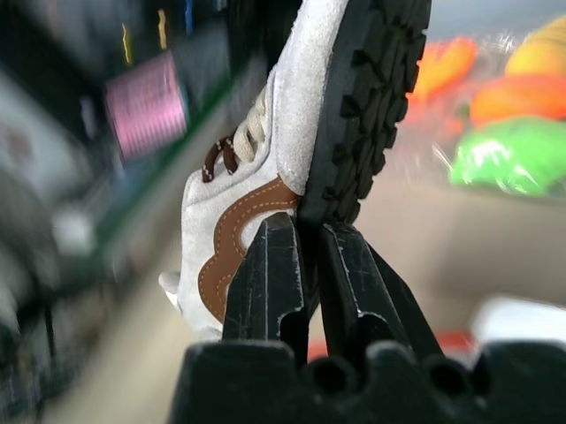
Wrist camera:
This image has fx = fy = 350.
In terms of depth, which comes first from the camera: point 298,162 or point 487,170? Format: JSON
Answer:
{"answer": "point 298,162"}
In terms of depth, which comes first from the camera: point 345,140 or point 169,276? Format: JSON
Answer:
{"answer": "point 345,140"}
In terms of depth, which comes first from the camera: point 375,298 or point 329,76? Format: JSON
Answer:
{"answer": "point 375,298"}
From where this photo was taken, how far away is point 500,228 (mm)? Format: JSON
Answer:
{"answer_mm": 300}
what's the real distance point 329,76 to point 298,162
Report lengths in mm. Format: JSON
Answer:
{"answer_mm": 25}
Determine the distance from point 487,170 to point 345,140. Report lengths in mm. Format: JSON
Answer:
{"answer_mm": 270}
